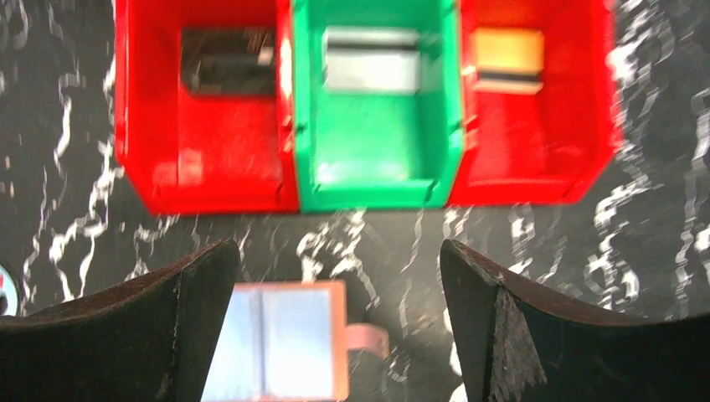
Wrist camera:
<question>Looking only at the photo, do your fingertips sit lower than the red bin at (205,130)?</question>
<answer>yes</answer>
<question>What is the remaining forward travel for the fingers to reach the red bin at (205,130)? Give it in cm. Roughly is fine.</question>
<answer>18 cm</answer>
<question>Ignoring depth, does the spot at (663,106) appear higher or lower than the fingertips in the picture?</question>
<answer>higher</answer>
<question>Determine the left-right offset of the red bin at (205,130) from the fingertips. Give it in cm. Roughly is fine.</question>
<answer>12 cm to the left</answer>
